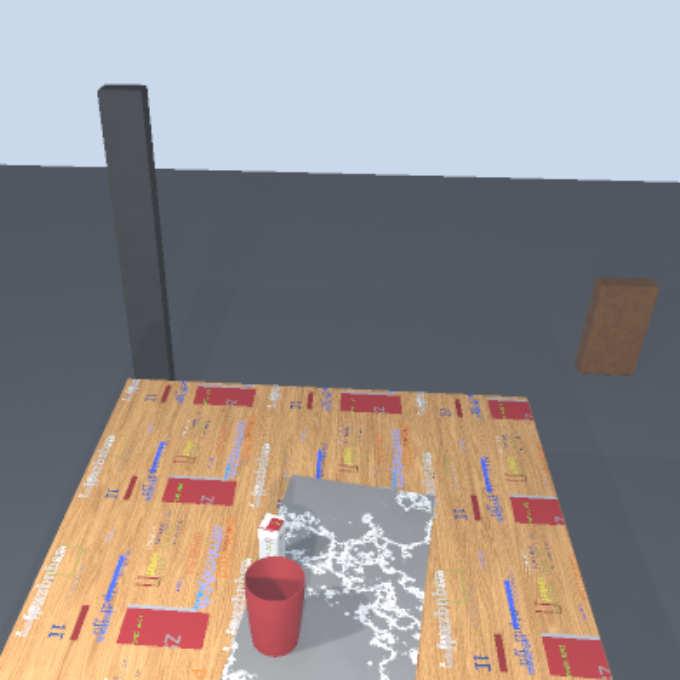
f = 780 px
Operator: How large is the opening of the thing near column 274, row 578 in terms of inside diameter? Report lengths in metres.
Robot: 0.07
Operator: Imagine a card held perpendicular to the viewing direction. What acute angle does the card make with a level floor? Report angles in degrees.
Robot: 60
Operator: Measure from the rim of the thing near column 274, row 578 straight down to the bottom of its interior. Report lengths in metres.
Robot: 0.11
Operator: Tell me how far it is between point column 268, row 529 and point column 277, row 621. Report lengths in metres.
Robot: 0.15
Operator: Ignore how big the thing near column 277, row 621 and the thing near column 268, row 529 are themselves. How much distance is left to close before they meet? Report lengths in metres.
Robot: 0.07
